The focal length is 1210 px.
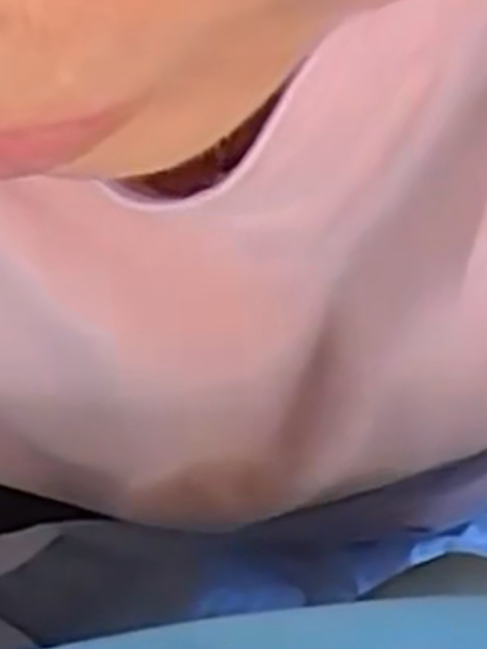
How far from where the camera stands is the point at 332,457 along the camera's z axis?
34.2cm

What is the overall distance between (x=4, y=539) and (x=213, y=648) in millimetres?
244

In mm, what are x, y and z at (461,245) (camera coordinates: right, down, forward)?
(47, -17, 264)

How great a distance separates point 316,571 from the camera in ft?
1.83

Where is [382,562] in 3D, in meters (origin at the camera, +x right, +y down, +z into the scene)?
(0.063, 0.109, 0.544)

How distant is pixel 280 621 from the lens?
0.32 metres

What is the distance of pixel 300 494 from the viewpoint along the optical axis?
367 mm

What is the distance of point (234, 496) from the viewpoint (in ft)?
1.22

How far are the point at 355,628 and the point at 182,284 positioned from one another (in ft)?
0.34

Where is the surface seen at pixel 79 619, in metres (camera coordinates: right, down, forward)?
(-0.079, 0.141, 0.577)

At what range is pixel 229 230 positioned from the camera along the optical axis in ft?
0.93

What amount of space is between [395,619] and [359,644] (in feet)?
0.04

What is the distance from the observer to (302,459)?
1.136 ft

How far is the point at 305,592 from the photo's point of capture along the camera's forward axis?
56.5 centimetres

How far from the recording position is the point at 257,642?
1.044ft

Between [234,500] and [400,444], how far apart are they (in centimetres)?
6.9
